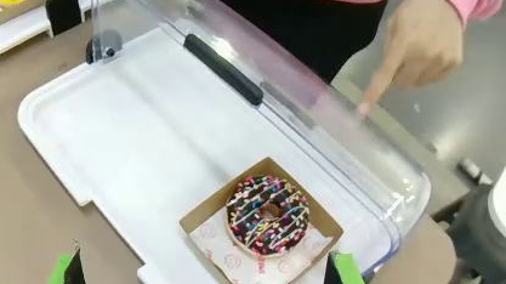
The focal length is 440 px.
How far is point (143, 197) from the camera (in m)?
0.514
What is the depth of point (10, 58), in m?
0.624
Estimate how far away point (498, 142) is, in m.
1.866
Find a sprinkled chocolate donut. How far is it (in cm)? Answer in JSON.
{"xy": [266, 208], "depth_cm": 48.6}
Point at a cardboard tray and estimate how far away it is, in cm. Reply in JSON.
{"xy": [23, 7], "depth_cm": 66.0}
